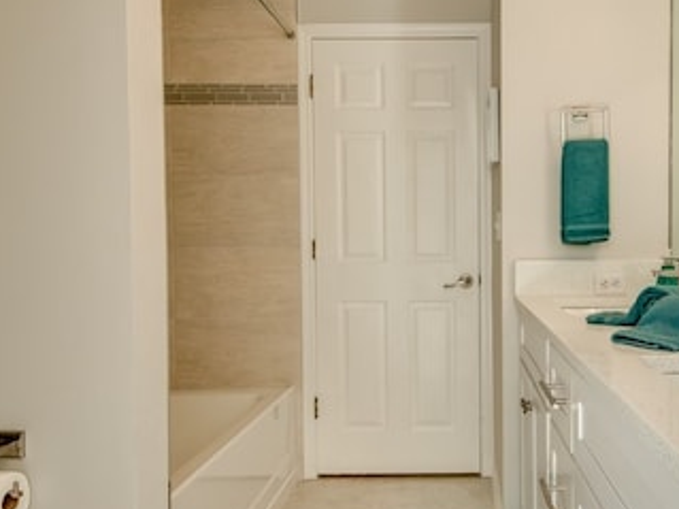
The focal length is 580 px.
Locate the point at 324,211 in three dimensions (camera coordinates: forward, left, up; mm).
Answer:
(2764, 44, 201)

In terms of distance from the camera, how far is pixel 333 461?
9.13ft

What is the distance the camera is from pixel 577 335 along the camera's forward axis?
3.87ft

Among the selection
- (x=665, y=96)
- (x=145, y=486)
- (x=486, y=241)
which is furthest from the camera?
(x=486, y=241)

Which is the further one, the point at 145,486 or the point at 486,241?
the point at 486,241

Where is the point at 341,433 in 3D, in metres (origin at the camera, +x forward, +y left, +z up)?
(2.78, -0.04, -0.83)

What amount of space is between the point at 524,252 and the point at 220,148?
1.55 metres

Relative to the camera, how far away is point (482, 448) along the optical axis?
103 inches

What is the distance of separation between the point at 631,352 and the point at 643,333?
0.24 feet

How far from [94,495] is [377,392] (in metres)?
1.62

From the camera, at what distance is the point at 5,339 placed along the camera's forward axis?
1289mm

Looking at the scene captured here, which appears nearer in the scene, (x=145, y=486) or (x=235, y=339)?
(x=145, y=486)

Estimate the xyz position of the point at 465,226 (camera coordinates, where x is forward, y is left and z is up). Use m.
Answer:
(2.62, -0.59, 0.13)

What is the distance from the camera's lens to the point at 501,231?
200 centimetres

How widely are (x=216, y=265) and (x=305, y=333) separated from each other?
52 cm

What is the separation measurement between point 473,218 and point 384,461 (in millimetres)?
1209

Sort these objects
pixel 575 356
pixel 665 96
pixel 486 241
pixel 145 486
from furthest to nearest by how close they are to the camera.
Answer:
1. pixel 486 241
2. pixel 665 96
3. pixel 145 486
4. pixel 575 356

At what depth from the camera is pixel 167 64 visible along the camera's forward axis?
286 cm

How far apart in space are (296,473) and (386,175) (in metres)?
1.42

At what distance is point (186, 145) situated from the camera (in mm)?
2862

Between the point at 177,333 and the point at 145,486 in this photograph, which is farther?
the point at 177,333

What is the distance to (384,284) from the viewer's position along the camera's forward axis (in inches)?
107

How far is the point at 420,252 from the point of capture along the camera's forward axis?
2.67 meters
